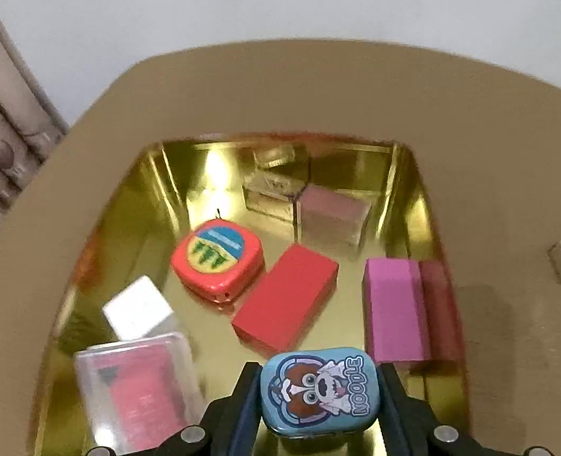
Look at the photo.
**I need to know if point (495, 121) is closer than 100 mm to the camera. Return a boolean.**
False

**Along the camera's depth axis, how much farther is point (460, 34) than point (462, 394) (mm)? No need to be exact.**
Roughly 255 mm.

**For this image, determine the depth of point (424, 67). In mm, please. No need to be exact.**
Roughly 342 mm.

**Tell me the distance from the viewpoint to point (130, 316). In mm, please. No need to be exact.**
Roughly 150 mm.

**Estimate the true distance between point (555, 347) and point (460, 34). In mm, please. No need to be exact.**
Roughly 426 mm.

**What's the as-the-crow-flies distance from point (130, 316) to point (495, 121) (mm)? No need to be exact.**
Roughly 353 mm.

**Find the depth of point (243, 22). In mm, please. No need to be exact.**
Roughly 436 mm.

